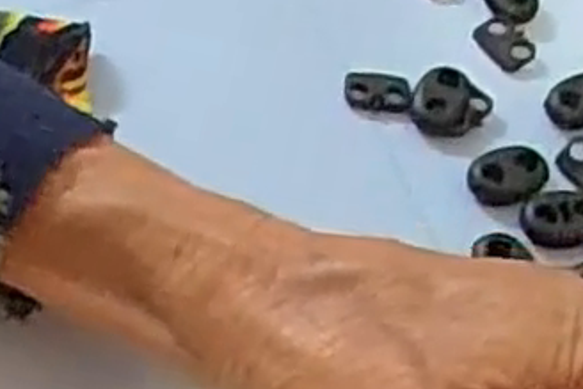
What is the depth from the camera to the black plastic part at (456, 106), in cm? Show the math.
Opposite edges: (410, 104), (493, 104)
Real span across the line of sight: about 2.3 cm
Span in the image = 493 - 410 = 83 px
Focal length: about 1170 px
Depth = focal length * real span / span in the image = 1170 * 2.3 / 83 = 32.4 cm
